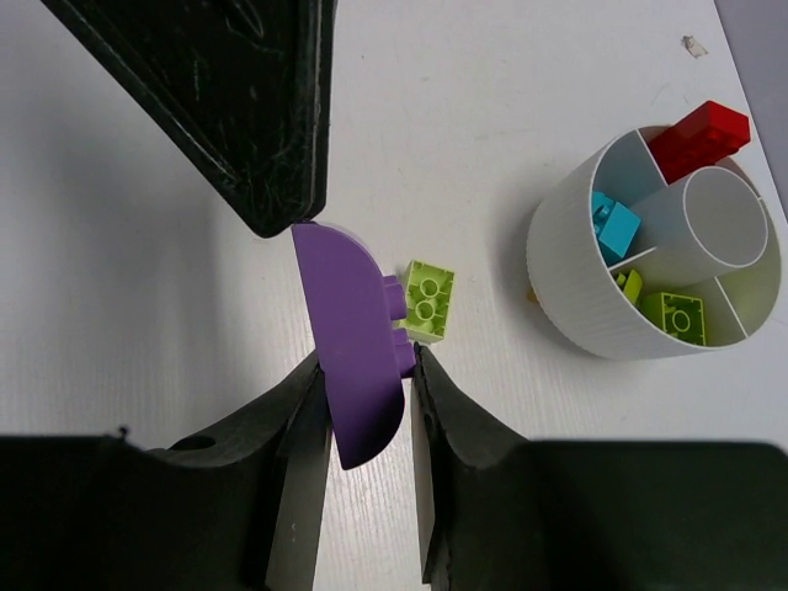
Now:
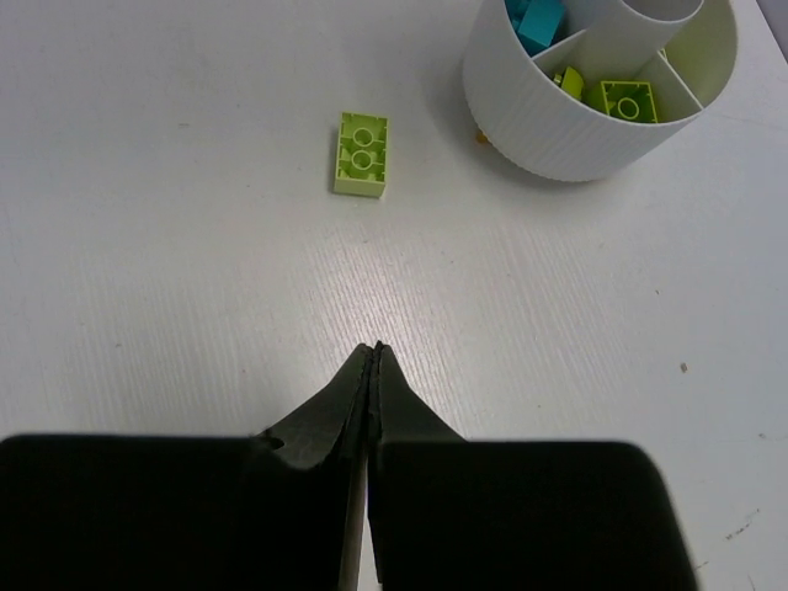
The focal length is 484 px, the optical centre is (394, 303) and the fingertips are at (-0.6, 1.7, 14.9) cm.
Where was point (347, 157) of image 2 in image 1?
[412, 305]
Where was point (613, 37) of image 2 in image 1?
[681, 261]
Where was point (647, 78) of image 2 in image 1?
[700, 294]
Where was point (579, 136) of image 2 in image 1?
[626, 332]
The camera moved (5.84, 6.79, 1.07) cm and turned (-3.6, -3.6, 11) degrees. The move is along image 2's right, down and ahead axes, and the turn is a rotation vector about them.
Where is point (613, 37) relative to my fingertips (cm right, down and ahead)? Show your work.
Same point in image 1: (681, 261)
Lens distortion: small
With the camera's turn undone = (681, 261) rotated by (3.6, 3.6, -11) degrees = (710, 168)
Parallax in y = 168 - 37 = 131 px
Pixels from centre = 168 - 303 = -135 px
Depth = (focal length × move down - pixels from centre × move ahead) / parallax = (484 × 6.79 - (-135) × 1.07) / 131 = (3286.36 - (-144.45)) / 131 = 3430.81 / 131 = 26.2 cm
Right of the camera ≈ 12.1 cm
Down from the camera ≈ -14.6 cm
Offset = (right, down, depth) - fingertips = (12.1, -14.6, 26.2) - (-0.6, 1.7, 14.9) = (12.7, -16.3, 11.3) cm
Between the fingers? no
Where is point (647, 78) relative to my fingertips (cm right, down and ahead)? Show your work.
Same point in image 1: (700, 294)
Lens distortion: small
With the camera's turn undone = (700, 294) rotated by (3.6, 3.6, -11) degrees = (736, 198)
Parallax in y = 198 - 78 = 120 px
Pixels from centre = 198 - 303 = -105 px
Depth = (focal length × move down - pixels from centre × move ahead) / parallax = (484 × 6.79 - (-105) × 1.07) / 120 = (3286.36 - (-112.35)) / 120 = 3398.71 / 120 = 28.3 cm
Right of the camera ≈ 15.0 cm
Down from the camera ≈ -13.4 cm
Offset = (right, down, depth) - fingertips = (15.0, -13.4, 28.3) - (-0.6, 1.7, 14.9) = (15.6, -15.1, 13.4) cm
Between the fingers? no
